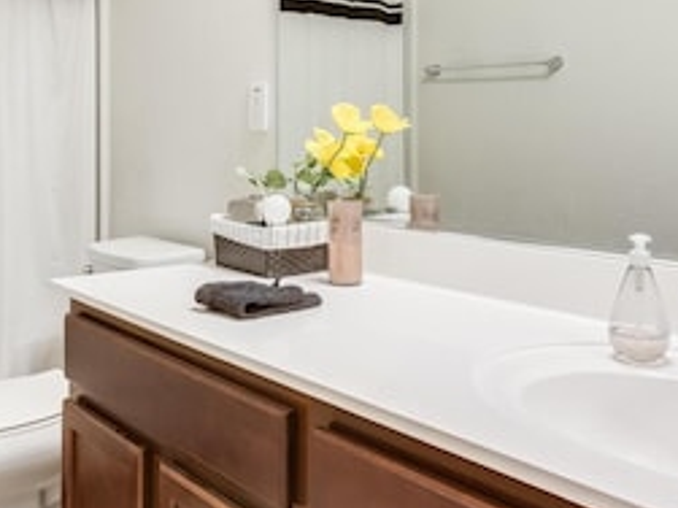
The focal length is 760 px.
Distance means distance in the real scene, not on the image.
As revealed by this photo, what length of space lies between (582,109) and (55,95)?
69.0 inches

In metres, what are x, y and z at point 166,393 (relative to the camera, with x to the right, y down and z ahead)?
(-0.27, 0.21, 1.22)

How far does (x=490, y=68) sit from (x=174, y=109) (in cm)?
110

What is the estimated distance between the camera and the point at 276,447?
3.31 feet

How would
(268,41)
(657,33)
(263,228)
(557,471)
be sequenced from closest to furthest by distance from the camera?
(557,471)
(657,33)
(263,228)
(268,41)

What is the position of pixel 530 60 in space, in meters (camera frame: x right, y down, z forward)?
(0.35, -0.36, 1.35)

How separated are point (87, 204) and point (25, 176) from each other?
220 mm

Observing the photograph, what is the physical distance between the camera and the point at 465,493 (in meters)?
0.79

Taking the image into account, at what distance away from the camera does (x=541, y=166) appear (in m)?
1.36

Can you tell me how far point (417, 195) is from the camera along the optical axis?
1.57 m

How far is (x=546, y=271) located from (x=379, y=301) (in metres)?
0.30

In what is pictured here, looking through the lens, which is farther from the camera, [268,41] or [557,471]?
[268,41]

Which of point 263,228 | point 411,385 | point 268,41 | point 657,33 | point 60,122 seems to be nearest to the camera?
point 411,385

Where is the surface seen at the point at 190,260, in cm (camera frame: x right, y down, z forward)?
(-39, 1, 200)

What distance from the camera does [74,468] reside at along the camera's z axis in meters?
1.50

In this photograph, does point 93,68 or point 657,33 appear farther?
point 93,68

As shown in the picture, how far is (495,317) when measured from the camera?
50.4 inches

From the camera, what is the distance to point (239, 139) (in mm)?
1968

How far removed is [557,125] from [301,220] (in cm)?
58

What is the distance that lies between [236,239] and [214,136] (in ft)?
1.83

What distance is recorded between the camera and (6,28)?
2.27 m

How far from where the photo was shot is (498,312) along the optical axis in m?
1.32

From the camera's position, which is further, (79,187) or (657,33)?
(79,187)
